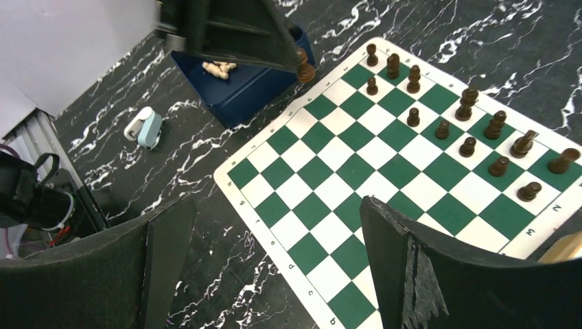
Query: How far should I advance the hand so its fingertips are level with the dark blue shallow box near 235,97? Answer in cm. A rough figure will do. Answer in a sentence.
Result: The dark blue shallow box near 235,97 is 27 centimetres ahead.
Query: If you want to line up with the dark blue shallow box near 235,97, is it a left or a right move? Tell me briefly.
Result: Left, no doubt.
Query: Could you work out how far sideways the hand has to go to line up with the dark pawn near 530,190? Answer in cm. A rough figure will do. Tell me briefly.
Result: Just about 24 centimetres to the right.
Query: Distance from the jaw tips to the board near 338,152 along the approach axis? Answer in cm. A rough figure will do. Tell me briefly.
Result: 19 centimetres or so.
Query: does the gripper need to shift right to line up with the board near 338,152
(yes/no)
Result: yes
Query: Along the line the hand is pointing, how far ahead of the fingertips does the dark pawn near 530,190 lie? Answer in cm. A rough figure will do. Tell me briefly.
Result: Around 8 centimetres to go.
